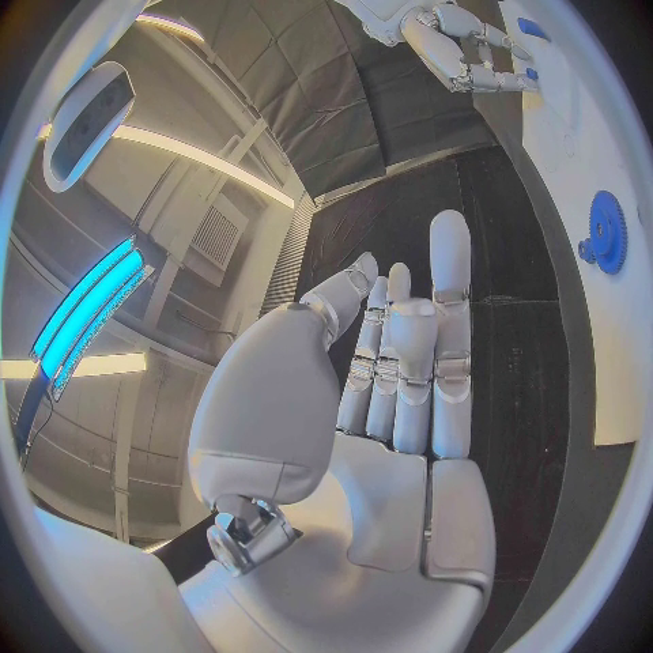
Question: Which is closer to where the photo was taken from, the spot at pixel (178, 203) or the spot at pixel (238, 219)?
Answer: the spot at pixel (178, 203)

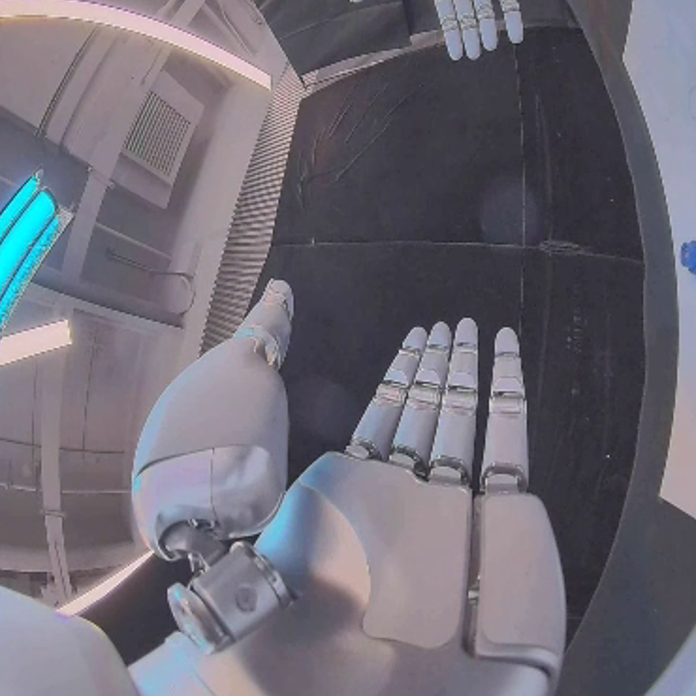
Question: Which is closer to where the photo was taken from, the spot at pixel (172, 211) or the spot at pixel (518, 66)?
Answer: the spot at pixel (518, 66)

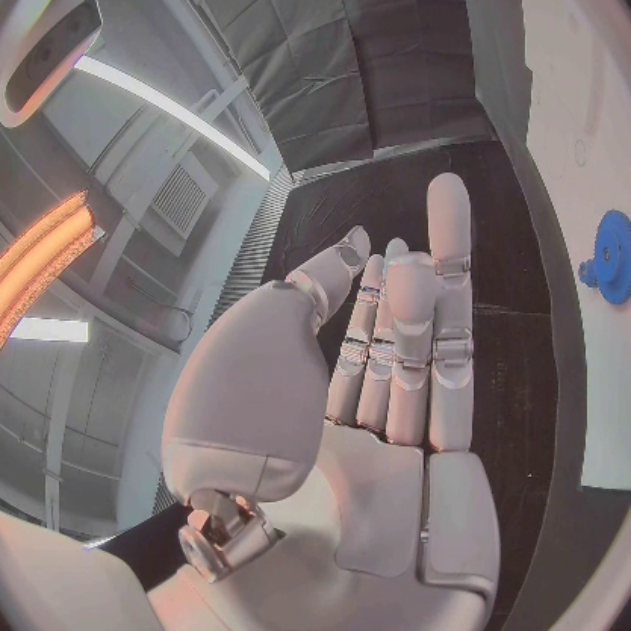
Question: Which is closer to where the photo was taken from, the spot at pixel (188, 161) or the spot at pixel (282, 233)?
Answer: the spot at pixel (282, 233)

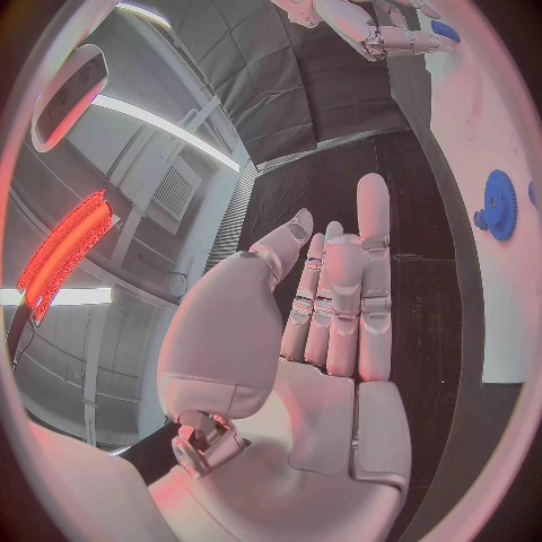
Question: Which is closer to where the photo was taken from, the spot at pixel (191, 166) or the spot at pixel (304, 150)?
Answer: the spot at pixel (304, 150)

